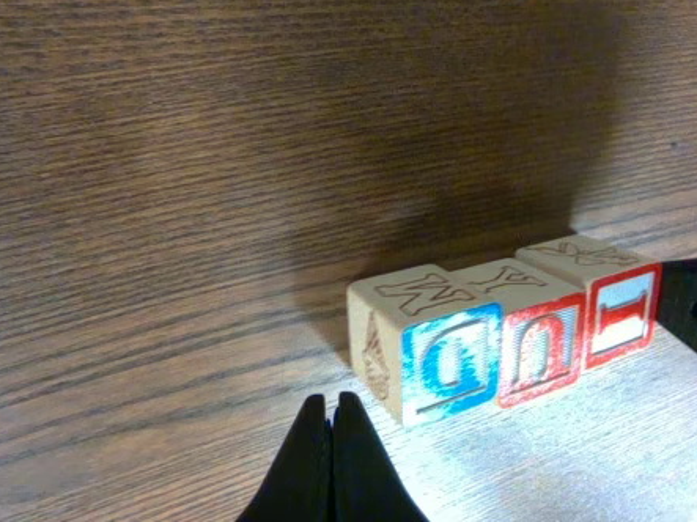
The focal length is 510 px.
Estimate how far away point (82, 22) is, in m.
0.104
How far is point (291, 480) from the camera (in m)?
0.064
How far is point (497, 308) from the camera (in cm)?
13.1
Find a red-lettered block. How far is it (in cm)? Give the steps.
Location: (606, 269)
Endpoints: (573, 236), (642, 347)
Apparent size = √((642 − 573)² + (347 − 236)²) = 131 px
Physical size ≈ 4.0 cm
Depth = focal length × physical size / apparent size = 510 × 4.0 / 131 = 15.6 cm
